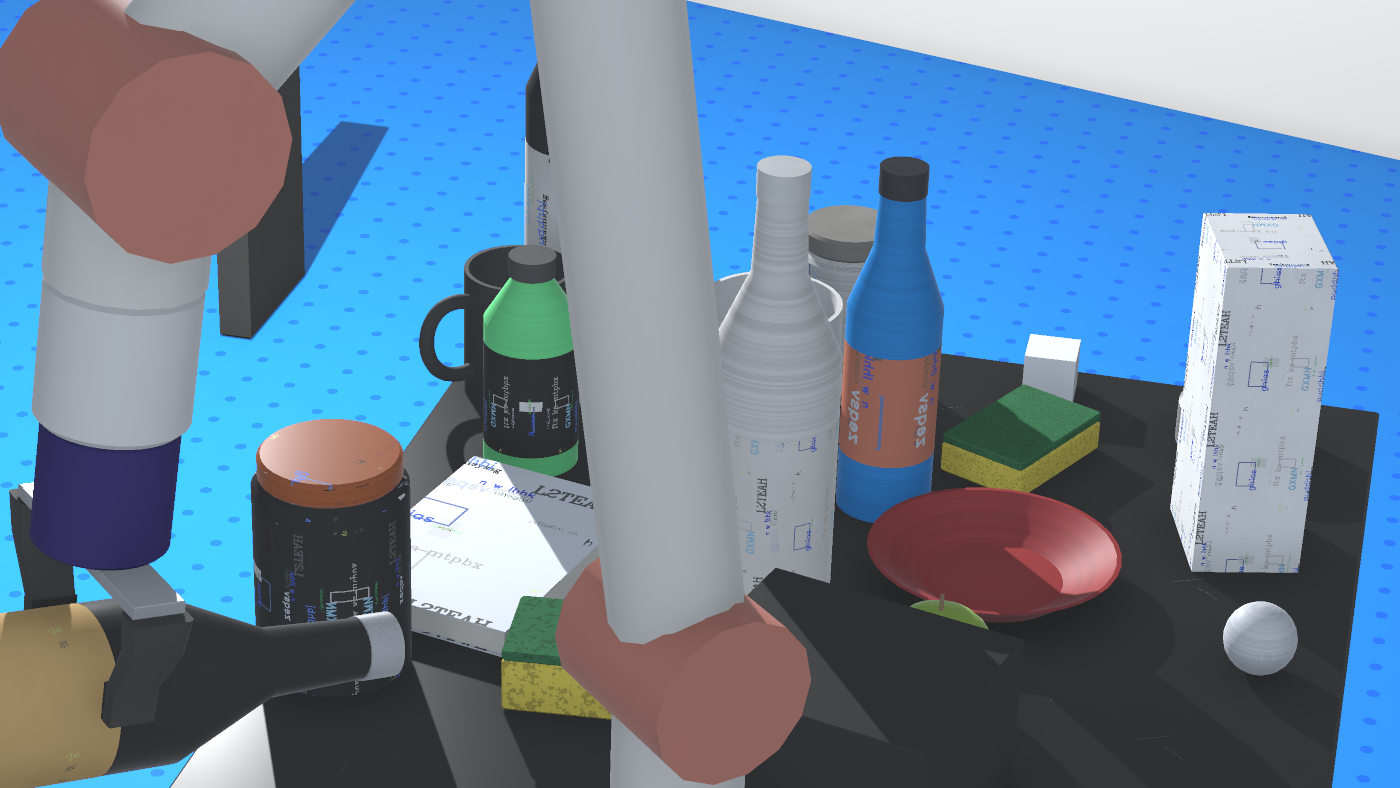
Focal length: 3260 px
**Question:** How far does the camera sit from the sponge at 1020,440? Report lengths in feet. Return JSON.
**Answer:** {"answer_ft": 6.9}

**Question:** which of the spot at pixel 1169,358 and the bottle at 530,369 does the camera see from farther away
Return JSON.
**Answer:** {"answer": "spot at pixel 1169,358"}

**Question:** Of the spot at pixel 1158,441 and the jar at 332,532, which has the smaller depth? Return JSON.
**Answer:** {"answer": "jar at 332,532"}

**Question:** Taking the spot at pixel 625,230 as the closer one, how much farther is the spot at pixel 773,572? Report lengths in feet. Return JSON.
**Answer:** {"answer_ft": 1.2}

**Question:** Which one's nearer, the spot at pixel 587,498 or the spot at pixel 1060,11? Return JSON.
**Answer:** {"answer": "spot at pixel 587,498"}

**Question:** Does the spot at pixel 558,584 sit beyond the 3 feet mark from the camera? Return JSON.
**Answer:** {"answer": true}

**Question:** What's the spatial distance between the spot at pixel 625,230 and the book at 495,549? Report lengths in feet. Return JSON.
**Answer:** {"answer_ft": 1.8}

**Question:** Kindly provide the distance between the jar at 332,532 and the spot at pixel 1060,11. Report lengths in feet. Return JSON.
**Answer:** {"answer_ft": 9.8}

